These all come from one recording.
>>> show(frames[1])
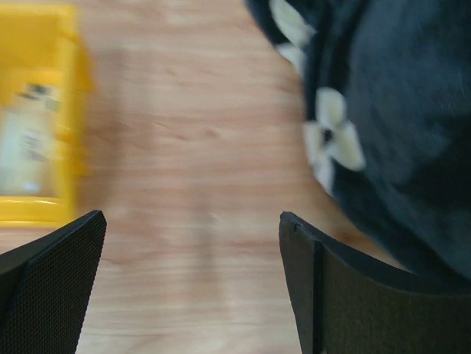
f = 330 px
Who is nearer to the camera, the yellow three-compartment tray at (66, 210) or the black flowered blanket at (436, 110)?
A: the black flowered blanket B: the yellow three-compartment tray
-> A
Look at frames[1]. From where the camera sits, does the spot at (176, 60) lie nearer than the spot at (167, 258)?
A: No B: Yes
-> A
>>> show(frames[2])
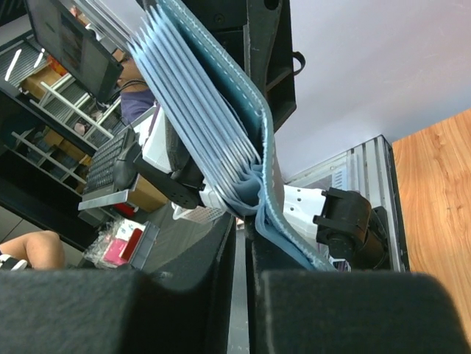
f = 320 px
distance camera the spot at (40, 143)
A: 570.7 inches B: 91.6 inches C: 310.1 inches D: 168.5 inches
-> D
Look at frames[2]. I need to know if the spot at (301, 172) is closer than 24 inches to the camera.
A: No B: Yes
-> A
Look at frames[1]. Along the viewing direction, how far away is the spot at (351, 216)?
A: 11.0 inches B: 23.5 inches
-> A
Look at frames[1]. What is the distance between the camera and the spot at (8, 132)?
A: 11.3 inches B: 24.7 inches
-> A
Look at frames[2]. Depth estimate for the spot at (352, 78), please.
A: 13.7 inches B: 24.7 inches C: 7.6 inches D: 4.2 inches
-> B
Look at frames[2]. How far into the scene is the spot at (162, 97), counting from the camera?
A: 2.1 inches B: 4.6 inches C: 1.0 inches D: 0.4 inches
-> B
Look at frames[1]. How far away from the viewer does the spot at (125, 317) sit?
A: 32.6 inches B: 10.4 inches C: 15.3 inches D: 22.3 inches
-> B
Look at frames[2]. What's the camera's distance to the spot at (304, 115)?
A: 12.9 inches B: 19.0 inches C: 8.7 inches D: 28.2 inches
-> D
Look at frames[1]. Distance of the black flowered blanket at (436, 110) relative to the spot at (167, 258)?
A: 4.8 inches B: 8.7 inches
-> B
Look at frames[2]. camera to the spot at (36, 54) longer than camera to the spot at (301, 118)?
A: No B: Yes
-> B
